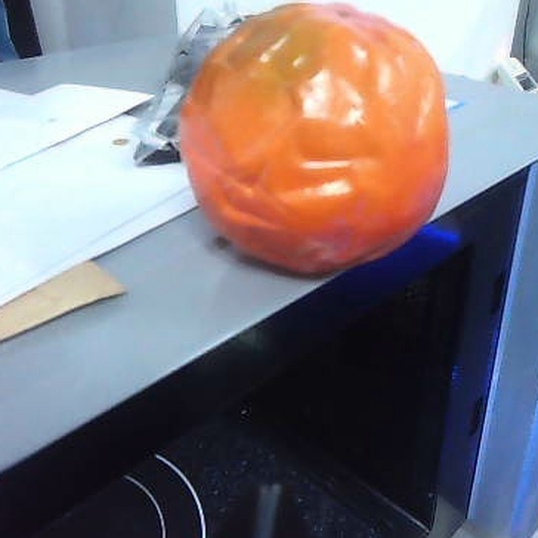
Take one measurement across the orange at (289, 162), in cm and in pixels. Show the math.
Actual size ≈ 7.5 cm
Edge pixels: (242, 252), (369, 13)
Apparent size = √((369 - 242)² + (252 - 13)²) = 271 px
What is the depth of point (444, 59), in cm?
88.4
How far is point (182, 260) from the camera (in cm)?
20.6
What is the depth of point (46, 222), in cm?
21.9
